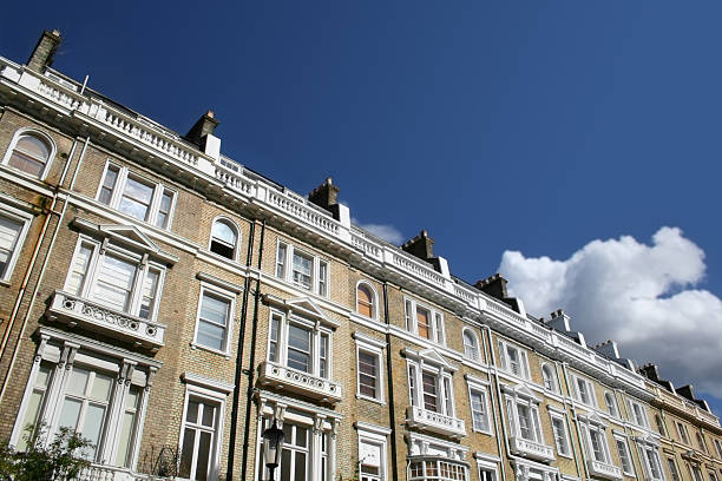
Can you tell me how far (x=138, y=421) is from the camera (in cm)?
1675

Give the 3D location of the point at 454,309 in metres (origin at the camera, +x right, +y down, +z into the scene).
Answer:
(4.76, 3.50, 30.27)

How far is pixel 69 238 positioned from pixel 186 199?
4.77m

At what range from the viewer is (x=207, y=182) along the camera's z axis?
875 inches

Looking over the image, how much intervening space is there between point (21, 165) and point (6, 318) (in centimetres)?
508

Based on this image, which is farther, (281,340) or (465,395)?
(465,395)

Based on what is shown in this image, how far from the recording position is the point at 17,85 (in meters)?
18.4

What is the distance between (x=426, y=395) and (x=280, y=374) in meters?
8.45

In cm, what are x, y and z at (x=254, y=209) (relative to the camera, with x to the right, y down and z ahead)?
(-421, -123, 2353)

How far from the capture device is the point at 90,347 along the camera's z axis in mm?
16703

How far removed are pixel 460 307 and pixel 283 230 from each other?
1085 centimetres

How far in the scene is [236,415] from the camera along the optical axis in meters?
19.0

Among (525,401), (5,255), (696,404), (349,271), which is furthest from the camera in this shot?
(696,404)

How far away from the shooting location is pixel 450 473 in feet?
77.9

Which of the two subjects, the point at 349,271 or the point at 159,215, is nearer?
the point at 159,215

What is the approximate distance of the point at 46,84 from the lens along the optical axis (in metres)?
19.5

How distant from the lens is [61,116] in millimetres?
19297

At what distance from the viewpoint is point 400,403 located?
2459cm

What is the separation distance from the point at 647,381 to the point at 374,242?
91.9 ft

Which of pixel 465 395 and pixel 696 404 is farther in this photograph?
pixel 696 404

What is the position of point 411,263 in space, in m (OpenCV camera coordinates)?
(2.48, 1.14, 29.55)

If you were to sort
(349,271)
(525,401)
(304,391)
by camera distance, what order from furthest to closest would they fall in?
1. (525,401)
2. (349,271)
3. (304,391)

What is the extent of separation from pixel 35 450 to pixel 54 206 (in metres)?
7.90
